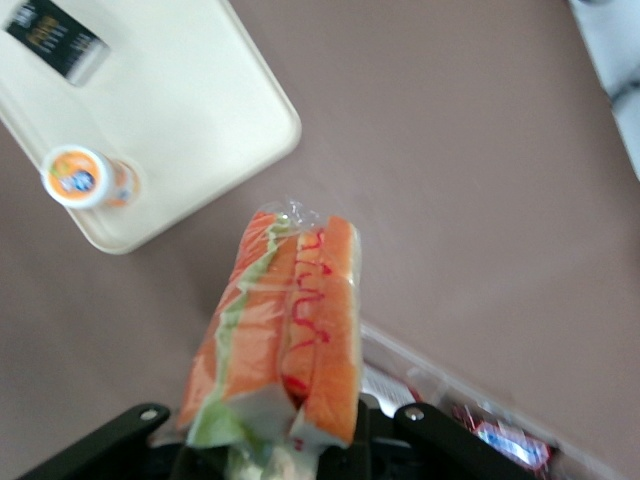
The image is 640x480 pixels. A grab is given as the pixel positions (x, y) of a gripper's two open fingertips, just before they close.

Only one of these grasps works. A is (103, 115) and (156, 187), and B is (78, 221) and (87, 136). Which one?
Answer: B

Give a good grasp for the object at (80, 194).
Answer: [[85, 218], [98, 140]]

